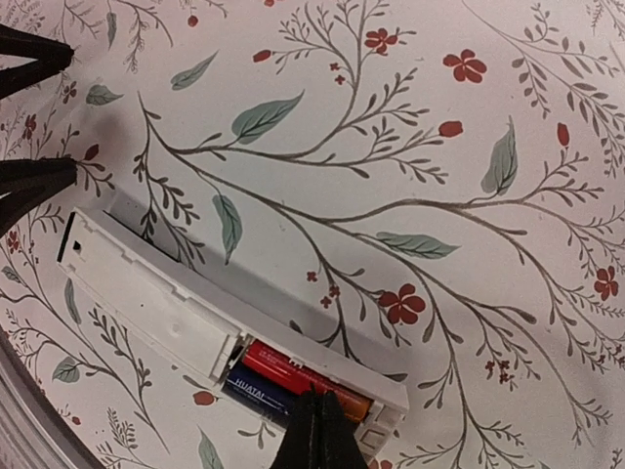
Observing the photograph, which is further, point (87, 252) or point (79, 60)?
point (79, 60)

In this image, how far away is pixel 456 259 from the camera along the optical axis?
11.0cm

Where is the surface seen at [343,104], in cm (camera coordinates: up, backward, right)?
(4.9, -12.0, 1.1)

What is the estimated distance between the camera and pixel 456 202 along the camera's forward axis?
0.364 ft

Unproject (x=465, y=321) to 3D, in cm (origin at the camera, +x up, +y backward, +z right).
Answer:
(-3.2, -10.8, 5.4)

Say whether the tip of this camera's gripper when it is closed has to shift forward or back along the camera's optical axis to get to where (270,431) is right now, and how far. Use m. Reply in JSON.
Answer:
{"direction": "forward", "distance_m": 0.026}

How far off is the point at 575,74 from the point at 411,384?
146mm

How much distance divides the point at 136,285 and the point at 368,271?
0.270 ft

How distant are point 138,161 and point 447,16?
152 millimetres

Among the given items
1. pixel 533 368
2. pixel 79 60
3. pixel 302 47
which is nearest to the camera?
pixel 533 368

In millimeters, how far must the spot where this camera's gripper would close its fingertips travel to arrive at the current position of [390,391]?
24

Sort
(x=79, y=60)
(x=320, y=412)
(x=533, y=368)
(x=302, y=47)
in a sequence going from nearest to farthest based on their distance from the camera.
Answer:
(x=320, y=412)
(x=533, y=368)
(x=302, y=47)
(x=79, y=60)

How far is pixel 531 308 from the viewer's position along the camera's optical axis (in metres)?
0.103

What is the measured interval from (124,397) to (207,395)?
5.2cm

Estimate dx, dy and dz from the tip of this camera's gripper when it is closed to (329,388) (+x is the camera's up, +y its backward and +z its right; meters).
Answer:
(0.004, -0.002, 0.003)

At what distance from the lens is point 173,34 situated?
13.8 centimetres

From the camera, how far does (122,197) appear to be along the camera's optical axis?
13.7 cm

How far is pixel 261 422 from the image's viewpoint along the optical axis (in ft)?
0.395

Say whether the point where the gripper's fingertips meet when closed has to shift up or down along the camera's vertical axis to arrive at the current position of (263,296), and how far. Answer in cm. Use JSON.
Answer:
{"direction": "up", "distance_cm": 2.8}

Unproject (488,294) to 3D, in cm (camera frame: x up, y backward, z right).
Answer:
(-2.2, -10.7, 6.3)

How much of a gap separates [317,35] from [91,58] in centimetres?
13.9

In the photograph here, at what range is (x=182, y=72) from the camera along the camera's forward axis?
13.5 centimetres

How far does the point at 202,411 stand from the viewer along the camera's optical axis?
125 millimetres

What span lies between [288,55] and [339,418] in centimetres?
13.2

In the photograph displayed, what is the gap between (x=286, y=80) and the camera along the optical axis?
12.5cm

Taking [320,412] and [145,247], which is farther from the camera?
[145,247]

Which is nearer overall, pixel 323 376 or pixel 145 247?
pixel 323 376
